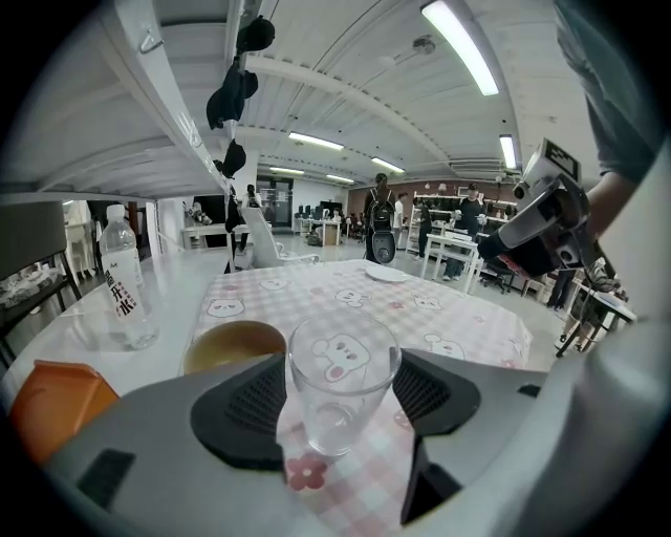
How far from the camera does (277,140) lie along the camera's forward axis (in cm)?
314.4

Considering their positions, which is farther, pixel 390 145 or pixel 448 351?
pixel 390 145

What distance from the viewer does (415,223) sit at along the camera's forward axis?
442.2 centimetres

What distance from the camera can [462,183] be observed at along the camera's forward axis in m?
3.307

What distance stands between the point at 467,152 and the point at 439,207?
1.592 meters

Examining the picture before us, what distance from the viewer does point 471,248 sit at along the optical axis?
1.614 meters

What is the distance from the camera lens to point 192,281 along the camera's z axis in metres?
0.447

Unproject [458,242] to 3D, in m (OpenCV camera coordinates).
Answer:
(1.557, -0.377, 1.740)

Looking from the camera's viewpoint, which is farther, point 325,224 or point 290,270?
point 325,224

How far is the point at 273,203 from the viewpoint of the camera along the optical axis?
16.039 feet

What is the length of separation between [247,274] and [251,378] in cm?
49.6

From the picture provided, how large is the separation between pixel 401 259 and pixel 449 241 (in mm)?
2024

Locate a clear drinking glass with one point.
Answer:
(338,389)

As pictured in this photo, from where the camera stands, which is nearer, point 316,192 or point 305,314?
point 305,314

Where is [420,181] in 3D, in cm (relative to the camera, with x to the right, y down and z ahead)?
(258.5, -281.4, 422.4)

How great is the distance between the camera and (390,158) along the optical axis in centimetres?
394.4

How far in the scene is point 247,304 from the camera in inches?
12.64

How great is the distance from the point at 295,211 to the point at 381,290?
5362 millimetres
